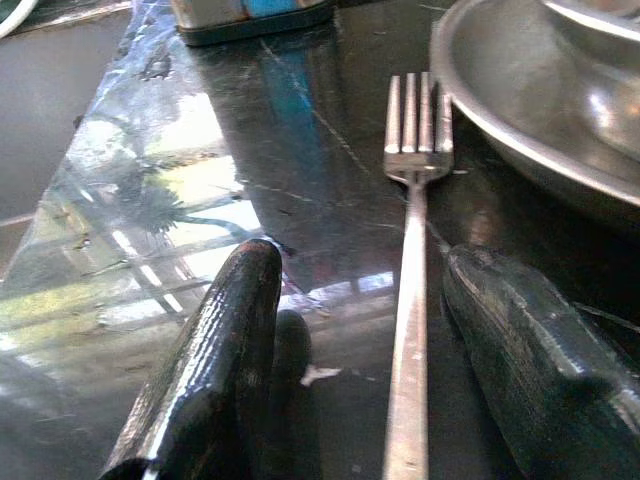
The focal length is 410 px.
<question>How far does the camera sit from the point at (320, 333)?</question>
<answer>~104 millimetres</answer>
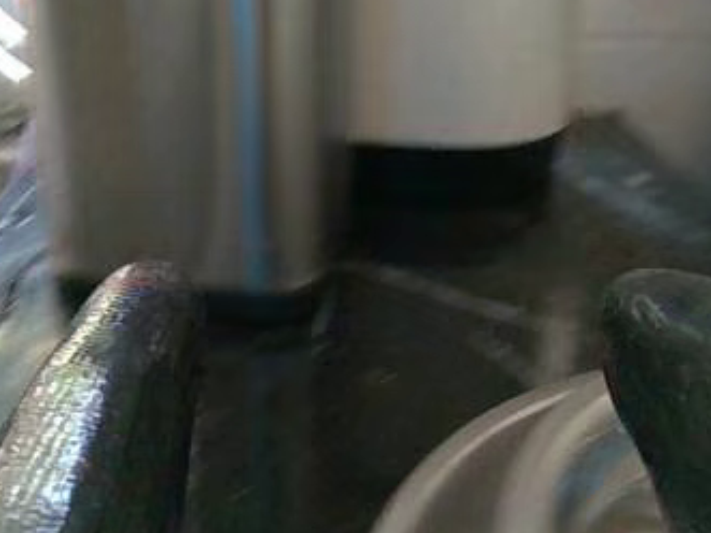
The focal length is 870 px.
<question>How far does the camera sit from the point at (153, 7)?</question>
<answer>~260 millimetres</answer>
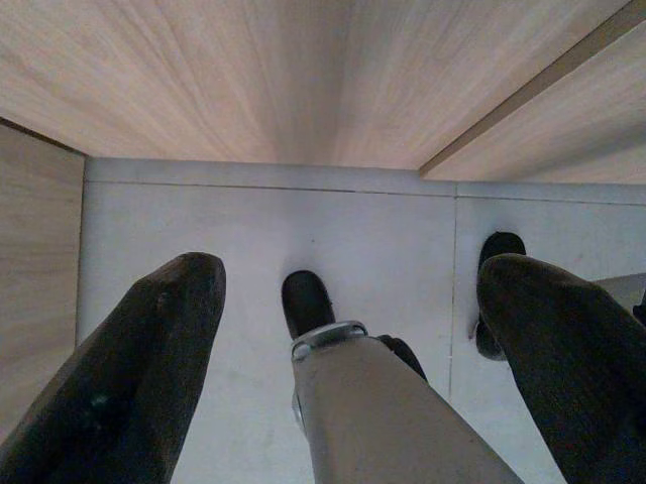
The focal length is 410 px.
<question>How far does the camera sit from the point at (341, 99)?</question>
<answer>~330 millimetres</answer>
